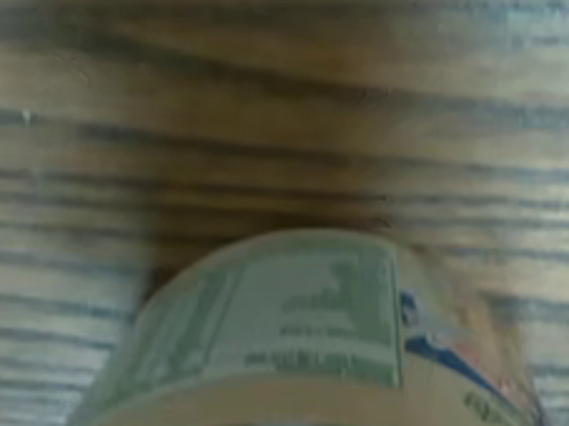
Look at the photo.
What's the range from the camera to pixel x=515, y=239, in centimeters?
Roughly 12.4 centimeters.
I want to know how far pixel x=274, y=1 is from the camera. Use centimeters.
11.7 centimeters or so.
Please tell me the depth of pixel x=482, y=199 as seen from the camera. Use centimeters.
The camera is 12.2 centimeters from pixel x=482, y=199.
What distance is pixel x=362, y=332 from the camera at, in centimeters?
About 8.5 centimeters.
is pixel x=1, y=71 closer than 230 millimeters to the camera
Yes.
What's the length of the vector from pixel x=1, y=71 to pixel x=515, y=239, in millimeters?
Roughly 81 millimeters.
